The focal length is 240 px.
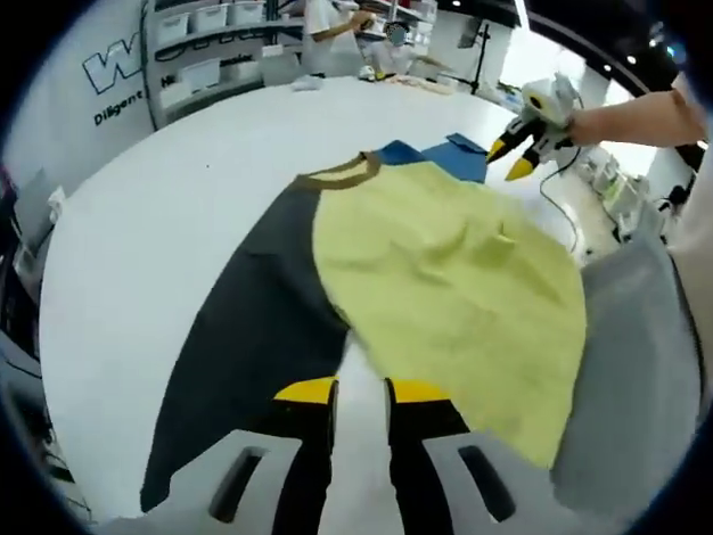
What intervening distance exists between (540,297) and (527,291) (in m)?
0.02

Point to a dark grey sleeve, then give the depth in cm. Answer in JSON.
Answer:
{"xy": [256, 338], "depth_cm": 18.2}

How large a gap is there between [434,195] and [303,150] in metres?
0.24

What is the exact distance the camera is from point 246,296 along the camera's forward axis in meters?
0.20

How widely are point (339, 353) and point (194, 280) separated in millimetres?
167

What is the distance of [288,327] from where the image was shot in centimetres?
19.1

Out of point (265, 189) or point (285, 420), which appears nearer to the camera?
point (285, 420)

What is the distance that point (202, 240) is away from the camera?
244 millimetres

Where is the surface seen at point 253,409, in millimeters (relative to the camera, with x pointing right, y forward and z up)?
(-78, 147, -106)

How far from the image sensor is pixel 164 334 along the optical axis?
0.17 meters

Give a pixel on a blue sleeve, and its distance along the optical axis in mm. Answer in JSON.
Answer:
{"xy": [437, 157], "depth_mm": 414}

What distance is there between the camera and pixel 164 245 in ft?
0.77

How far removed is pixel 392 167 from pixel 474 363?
0.991 ft

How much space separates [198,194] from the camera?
0.30m

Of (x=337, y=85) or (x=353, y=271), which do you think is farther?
(x=337, y=85)

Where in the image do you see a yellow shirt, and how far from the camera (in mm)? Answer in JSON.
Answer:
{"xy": [449, 270], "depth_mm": 244}

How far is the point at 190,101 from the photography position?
122.4cm

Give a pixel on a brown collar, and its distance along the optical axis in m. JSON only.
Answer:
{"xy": [341, 170], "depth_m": 0.342}

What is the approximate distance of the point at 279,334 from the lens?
0.19 meters

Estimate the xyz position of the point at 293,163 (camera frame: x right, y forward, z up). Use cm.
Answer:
(-10.2, 35.6, 16.8)

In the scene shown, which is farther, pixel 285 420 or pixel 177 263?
pixel 177 263

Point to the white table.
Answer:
(140, 224)
